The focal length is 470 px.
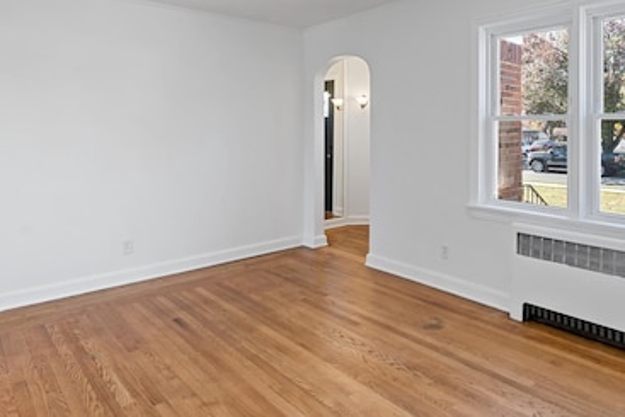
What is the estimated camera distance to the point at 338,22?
16.6ft

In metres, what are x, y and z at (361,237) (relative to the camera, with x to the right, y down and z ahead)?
(0.71, 0.37, 6.41)

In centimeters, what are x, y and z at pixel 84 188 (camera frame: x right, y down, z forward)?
(-196, -22, 456)

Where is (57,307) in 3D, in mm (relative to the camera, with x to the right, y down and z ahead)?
(-1996, 758, 4312)

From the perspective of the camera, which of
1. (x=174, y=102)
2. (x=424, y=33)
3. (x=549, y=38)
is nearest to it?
(x=549, y=38)

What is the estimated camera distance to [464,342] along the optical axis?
313 centimetres

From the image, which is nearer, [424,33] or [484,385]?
[484,385]

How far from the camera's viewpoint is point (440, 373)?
278 centimetres

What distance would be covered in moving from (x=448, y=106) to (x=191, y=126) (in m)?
2.64

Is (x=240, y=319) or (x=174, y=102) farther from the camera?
(x=174, y=102)

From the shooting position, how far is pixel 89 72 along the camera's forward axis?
14.5 ft

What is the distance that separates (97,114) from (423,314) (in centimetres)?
334

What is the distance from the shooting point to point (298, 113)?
18.9 ft

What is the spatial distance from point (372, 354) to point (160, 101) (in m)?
3.22

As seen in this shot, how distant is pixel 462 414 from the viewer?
7.80 feet

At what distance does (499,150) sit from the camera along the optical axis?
12.2ft

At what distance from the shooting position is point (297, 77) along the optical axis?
568cm

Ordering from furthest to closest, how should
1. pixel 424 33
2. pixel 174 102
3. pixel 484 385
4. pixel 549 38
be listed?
1. pixel 174 102
2. pixel 424 33
3. pixel 549 38
4. pixel 484 385

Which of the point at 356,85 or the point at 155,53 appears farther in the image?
the point at 356,85

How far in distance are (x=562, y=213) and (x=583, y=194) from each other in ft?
0.78

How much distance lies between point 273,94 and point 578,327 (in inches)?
157

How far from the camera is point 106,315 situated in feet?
13.3

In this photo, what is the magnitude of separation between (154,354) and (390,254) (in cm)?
231
